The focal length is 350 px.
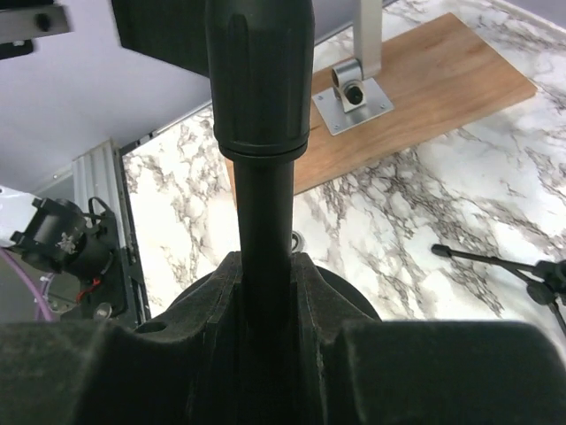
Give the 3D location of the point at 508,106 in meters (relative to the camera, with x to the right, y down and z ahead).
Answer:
(0.304, -0.147, 0.469)

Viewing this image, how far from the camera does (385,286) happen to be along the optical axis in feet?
1.32

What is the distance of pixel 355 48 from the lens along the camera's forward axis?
18.70 inches

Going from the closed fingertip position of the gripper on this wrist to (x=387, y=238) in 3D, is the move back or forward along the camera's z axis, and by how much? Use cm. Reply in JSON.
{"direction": "forward", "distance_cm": 28.0}

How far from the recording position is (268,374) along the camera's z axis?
11.4 cm

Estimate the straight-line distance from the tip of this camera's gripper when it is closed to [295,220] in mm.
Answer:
334

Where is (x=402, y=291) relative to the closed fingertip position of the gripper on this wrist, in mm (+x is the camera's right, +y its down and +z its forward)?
(139, 68, 244)

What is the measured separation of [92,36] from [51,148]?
0.811 feet

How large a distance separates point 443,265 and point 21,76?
2.322ft

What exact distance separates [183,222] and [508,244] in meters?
0.44

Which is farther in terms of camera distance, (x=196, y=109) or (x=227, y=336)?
(x=196, y=109)

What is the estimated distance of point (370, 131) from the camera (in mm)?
504

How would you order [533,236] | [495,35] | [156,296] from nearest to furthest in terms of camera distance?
[533,236] < [156,296] < [495,35]

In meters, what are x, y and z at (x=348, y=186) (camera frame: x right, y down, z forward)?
(0.089, -0.039, 0.485)

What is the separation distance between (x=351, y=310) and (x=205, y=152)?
22.15 inches

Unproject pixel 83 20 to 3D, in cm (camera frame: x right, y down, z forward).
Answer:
(-32.2, -30.8, 54.7)

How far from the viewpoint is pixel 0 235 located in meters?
0.40

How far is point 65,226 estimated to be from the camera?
446mm

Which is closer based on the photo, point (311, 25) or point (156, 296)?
point (311, 25)

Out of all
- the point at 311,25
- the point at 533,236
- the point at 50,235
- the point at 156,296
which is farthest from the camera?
the point at 156,296

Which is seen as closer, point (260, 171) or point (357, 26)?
point (260, 171)

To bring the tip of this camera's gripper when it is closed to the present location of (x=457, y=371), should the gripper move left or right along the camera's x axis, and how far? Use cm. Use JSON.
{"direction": "right", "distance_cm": 2.2}

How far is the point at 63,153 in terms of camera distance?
70.1 cm

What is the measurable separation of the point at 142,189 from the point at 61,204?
0.17m

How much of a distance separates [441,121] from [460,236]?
0.17 metres

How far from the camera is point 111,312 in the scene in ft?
1.61

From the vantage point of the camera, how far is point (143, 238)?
0.55 metres
